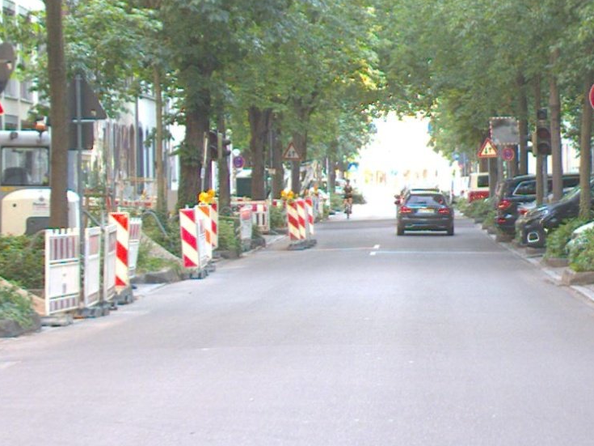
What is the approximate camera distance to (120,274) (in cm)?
3579

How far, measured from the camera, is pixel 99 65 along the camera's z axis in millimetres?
47283

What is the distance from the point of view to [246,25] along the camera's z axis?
2301 inches

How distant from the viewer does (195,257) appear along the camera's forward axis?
162ft
